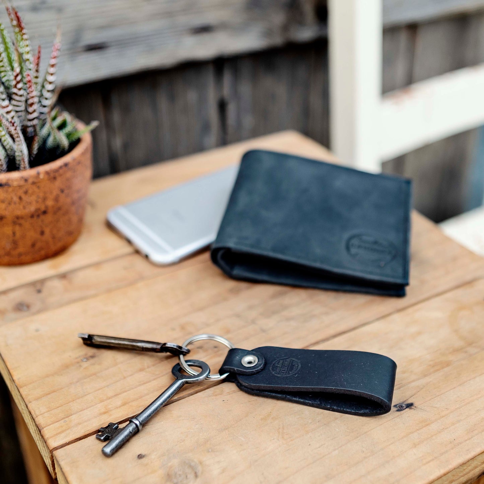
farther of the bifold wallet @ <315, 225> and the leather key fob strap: bifold wallet
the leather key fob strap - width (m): 0.026
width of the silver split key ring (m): 0.027
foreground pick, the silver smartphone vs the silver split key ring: silver split key ring
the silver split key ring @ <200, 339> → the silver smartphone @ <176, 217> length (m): 0.121
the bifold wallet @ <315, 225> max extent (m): 0.106
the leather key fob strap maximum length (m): 0.079
